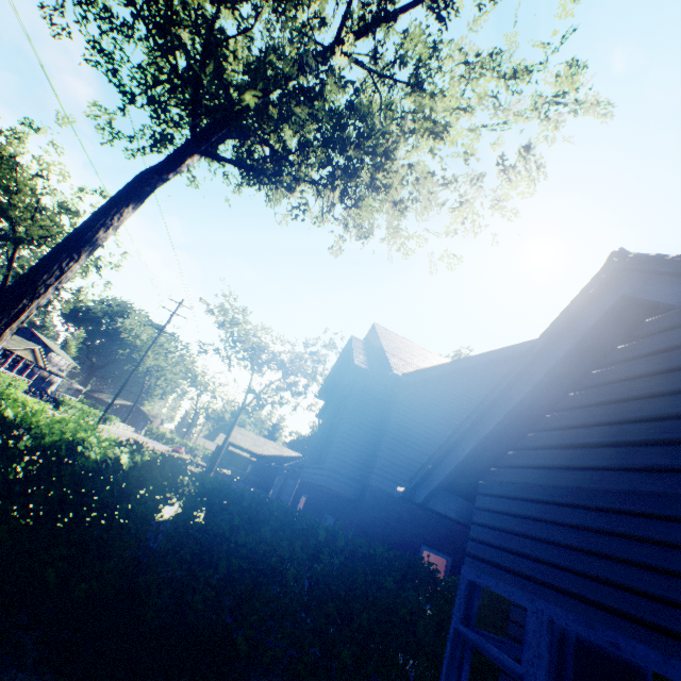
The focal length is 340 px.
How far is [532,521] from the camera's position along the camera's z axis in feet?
10.7

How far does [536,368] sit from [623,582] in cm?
173

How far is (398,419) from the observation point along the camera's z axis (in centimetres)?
1097

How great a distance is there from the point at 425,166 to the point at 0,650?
12196 mm

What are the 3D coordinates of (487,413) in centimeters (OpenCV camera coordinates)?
(162, 80, 374)

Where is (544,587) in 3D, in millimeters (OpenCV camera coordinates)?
(1717, 2085, 2869)

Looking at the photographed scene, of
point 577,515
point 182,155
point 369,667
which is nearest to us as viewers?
point 577,515

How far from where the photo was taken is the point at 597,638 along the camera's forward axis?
7.78 ft

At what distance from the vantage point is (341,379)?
50.0 feet

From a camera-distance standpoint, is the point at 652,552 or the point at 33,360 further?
the point at 33,360

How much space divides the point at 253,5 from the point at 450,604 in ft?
51.8

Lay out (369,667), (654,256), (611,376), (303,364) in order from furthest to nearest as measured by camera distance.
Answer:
1. (303,364)
2. (369,667)
3. (611,376)
4. (654,256)

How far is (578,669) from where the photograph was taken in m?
4.14

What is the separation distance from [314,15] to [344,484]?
42.0 feet

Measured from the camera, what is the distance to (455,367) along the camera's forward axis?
11773 millimetres

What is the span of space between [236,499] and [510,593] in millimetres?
4467

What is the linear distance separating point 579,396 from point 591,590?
64.8 inches

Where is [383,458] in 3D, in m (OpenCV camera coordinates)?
(1.32, 3.60, 10.42)

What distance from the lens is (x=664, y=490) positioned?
240cm

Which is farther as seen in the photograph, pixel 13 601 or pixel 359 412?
pixel 359 412

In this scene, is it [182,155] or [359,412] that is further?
[359,412]

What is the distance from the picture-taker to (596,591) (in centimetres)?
251

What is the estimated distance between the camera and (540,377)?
328 cm
